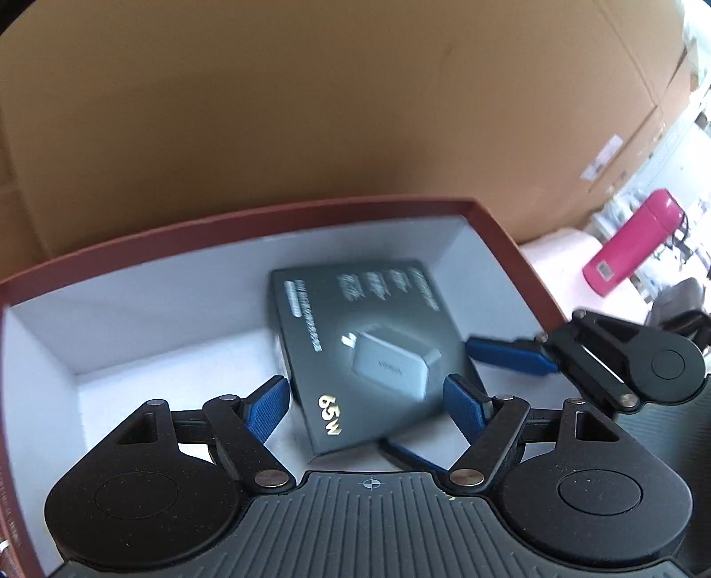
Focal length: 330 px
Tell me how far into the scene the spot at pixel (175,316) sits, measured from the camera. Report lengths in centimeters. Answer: 15.6 centimeters or so.
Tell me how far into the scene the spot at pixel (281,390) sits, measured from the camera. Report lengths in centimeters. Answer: 13.0 centimeters or so.
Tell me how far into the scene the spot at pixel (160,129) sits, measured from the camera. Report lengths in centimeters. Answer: 9.9 centimeters or so.
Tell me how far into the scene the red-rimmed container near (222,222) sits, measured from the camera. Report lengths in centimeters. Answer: 12.7 centimeters or so.
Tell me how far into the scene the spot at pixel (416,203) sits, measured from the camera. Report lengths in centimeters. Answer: 18.1 centimeters or so.
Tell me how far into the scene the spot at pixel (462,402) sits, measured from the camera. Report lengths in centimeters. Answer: 11.6 centimeters or so.
